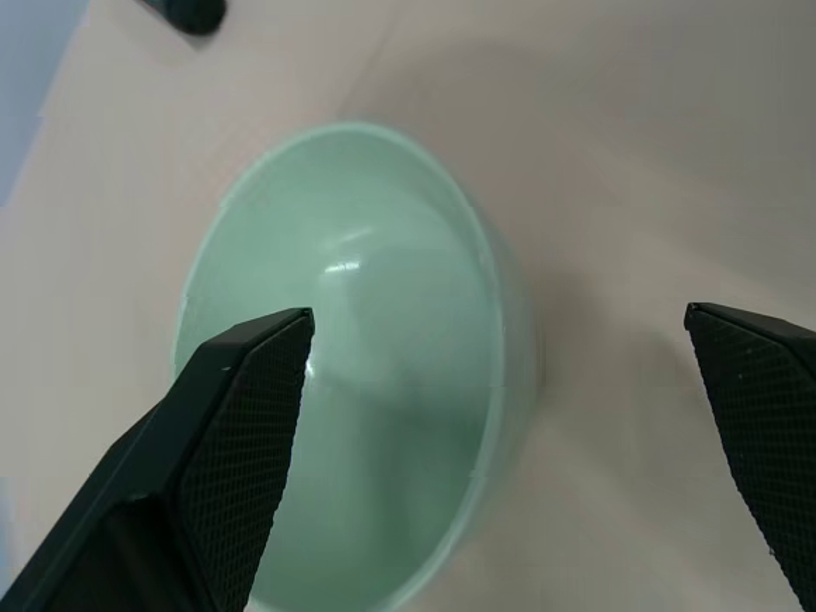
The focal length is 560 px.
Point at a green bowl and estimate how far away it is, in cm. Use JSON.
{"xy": [352, 358], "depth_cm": 18.4}
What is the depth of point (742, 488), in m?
0.09
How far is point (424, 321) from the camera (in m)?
0.17
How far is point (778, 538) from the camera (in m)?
0.08
